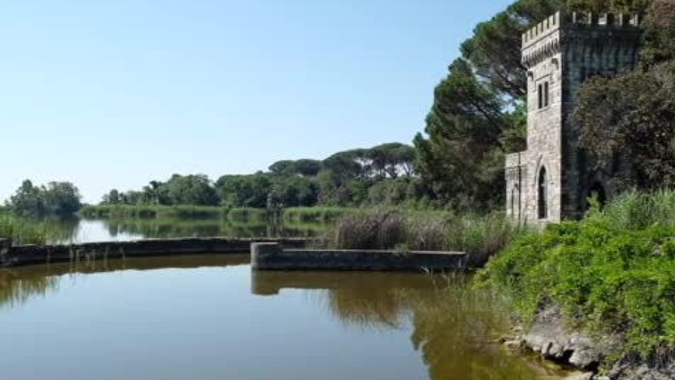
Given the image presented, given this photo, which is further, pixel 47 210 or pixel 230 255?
pixel 47 210

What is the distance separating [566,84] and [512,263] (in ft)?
40.3

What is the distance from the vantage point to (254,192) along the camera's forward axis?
73.4 meters

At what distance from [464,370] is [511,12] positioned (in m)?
23.0

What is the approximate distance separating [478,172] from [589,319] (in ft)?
77.9

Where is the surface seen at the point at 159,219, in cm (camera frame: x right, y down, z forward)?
(-1615, 264, 6331)

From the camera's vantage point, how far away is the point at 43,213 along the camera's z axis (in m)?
76.1

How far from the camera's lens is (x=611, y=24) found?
19613 millimetres

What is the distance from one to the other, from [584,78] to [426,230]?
668 cm

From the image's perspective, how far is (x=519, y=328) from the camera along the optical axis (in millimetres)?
8596

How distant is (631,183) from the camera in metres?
18.7

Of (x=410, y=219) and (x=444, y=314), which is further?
(x=410, y=219)

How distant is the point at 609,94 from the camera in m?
16.8

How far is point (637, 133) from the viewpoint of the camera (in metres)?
16.3

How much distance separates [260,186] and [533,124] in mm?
54513

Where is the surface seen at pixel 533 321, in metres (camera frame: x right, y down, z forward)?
(2.20, 1.47, 7.99)

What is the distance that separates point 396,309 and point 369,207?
26.1 feet

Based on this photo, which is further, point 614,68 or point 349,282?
point 614,68

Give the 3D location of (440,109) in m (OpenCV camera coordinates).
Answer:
(4.45, -3.47, 30.91)

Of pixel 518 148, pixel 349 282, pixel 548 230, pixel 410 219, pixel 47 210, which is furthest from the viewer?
pixel 47 210

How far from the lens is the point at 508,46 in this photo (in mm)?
28187

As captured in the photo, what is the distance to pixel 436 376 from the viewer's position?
688 centimetres

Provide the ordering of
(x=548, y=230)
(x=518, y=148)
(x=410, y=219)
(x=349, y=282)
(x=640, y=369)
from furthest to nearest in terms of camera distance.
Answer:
(x=518, y=148) > (x=410, y=219) > (x=349, y=282) > (x=548, y=230) > (x=640, y=369)
